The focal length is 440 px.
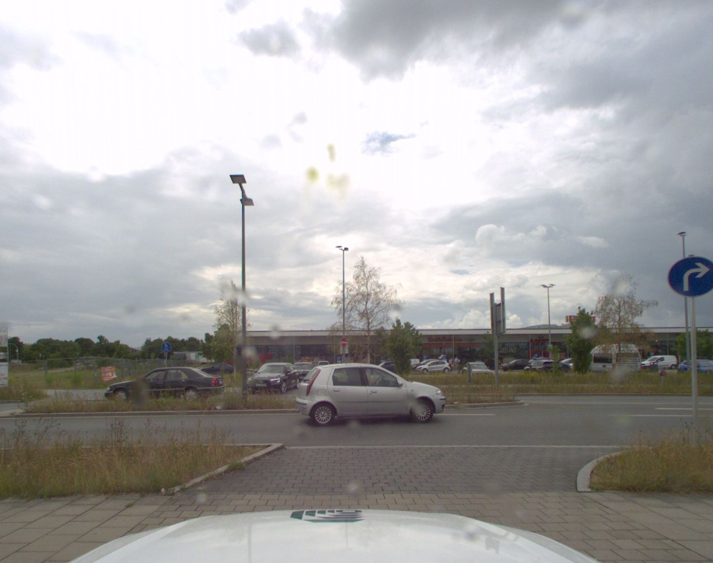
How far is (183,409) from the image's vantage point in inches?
486

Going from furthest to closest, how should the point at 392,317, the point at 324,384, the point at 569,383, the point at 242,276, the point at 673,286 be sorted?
the point at 392,317
the point at 569,383
the point at 242,276
the point at 324,384
the point at 673,286

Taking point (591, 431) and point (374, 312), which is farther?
point (374, 312)

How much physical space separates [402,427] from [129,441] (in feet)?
18.9

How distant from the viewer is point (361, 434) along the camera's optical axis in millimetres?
8904

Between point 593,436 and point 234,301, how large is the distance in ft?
76.3

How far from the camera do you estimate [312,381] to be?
33.4ft

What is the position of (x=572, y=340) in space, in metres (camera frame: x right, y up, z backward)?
(15.54, -4.33, -32.81)

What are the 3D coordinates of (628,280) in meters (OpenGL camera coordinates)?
(4.13, -0.02, -7.12)

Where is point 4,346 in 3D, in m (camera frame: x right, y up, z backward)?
(-17.42, -3.06, -19.99)

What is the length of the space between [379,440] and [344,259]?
27173 mm

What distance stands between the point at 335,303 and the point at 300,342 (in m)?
45.1

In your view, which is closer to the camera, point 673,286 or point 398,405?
point 673,286

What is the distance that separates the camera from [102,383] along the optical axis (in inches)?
1005

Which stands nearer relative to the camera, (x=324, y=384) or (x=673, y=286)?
(x=673, y=286)

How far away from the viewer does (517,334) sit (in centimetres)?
7493

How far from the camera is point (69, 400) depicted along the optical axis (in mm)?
12670

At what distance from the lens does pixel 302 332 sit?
6760 centimetres

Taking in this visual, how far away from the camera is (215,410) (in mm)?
12016

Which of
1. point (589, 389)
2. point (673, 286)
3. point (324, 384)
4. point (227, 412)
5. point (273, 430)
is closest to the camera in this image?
point (673, 286)

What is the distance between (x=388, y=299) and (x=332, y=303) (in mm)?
3556

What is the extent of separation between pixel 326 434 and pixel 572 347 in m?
28.8

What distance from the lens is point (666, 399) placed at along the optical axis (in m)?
16.6
